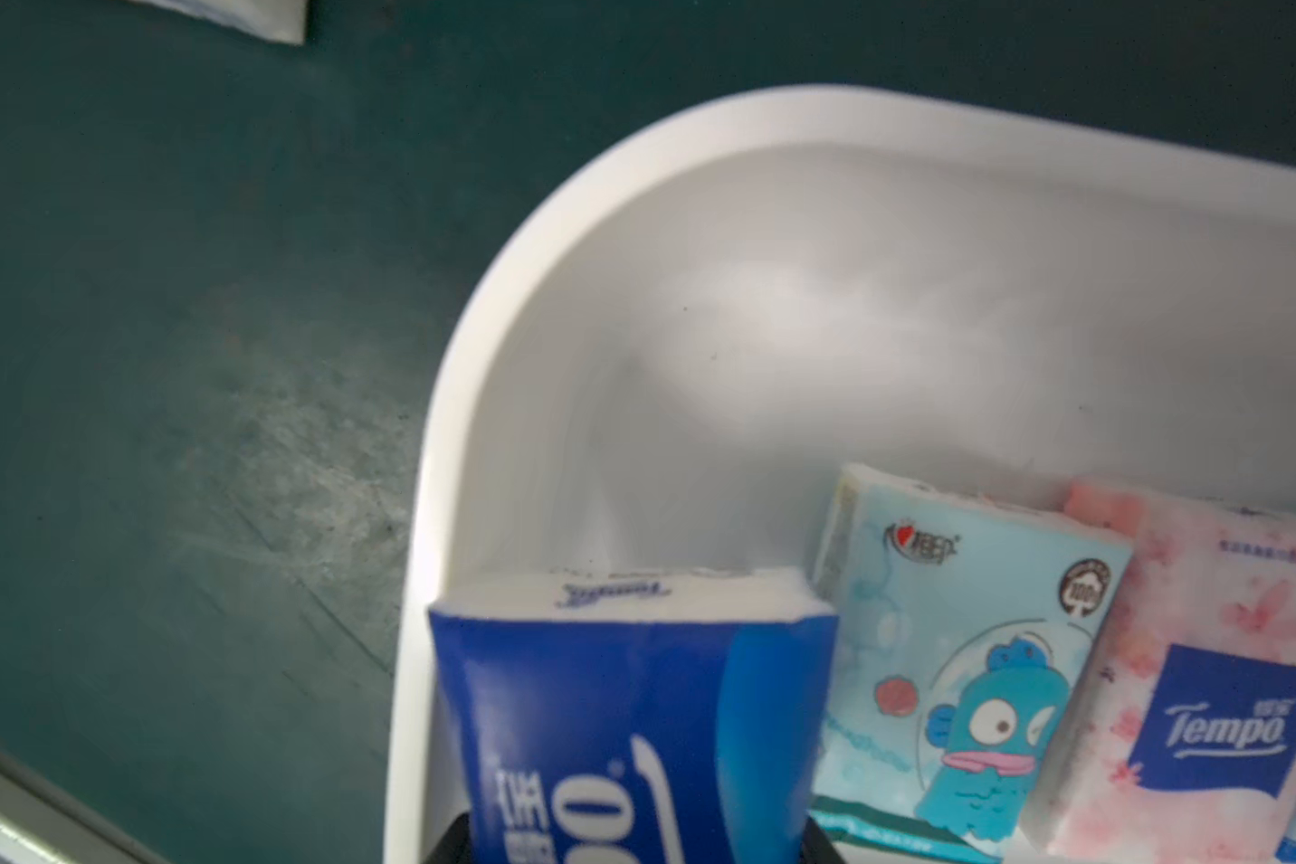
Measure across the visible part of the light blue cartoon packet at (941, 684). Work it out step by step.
Actual size ≈ 7.2 cm
Edge pixels: (900, 850), (987, 502)
Size in the image = sqrt((987 - 900)^2 + (850 - 502)^2) = 359 px
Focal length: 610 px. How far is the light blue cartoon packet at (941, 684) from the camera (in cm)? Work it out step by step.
Distance = focal length * actual size / size in the image = 610 * 7.2 / 359 = 12.2 cm
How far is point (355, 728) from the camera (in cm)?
16.3
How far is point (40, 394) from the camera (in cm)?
14.5
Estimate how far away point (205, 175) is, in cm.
13.5
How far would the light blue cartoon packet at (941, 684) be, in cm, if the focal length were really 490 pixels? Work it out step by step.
Distance = focal length * actual size / size in the image = 490 * 7.2 / 359 = 9.8 cm
